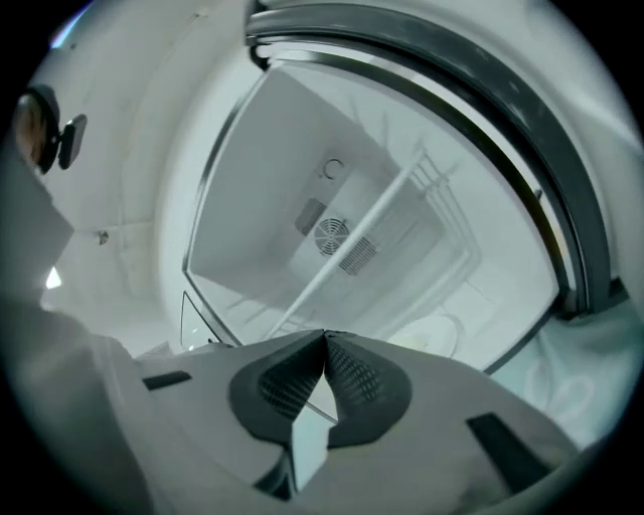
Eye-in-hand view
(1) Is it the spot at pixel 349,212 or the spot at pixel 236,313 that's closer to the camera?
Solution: Should be the spot at pixel 236,313.
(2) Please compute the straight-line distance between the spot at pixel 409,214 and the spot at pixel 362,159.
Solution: About 14cm apart.
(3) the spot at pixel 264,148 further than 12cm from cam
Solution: yes
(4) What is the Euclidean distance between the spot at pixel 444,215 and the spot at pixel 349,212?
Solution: The distance is about 18cm.
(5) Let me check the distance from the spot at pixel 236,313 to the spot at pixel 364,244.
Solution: ~28cm
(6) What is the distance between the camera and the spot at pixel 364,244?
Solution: 31cm, roughly.
